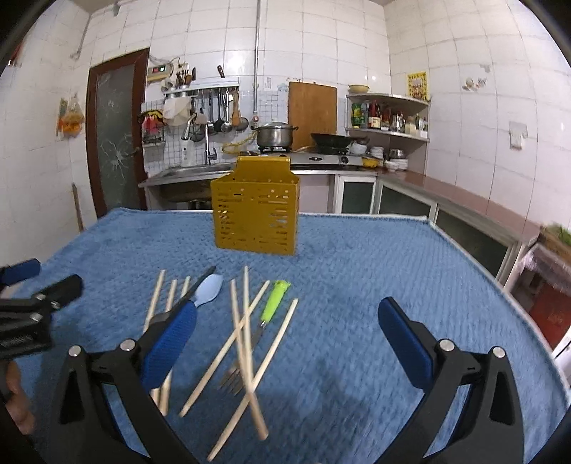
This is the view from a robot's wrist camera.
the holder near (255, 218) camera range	37 cm
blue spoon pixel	(210, 287)
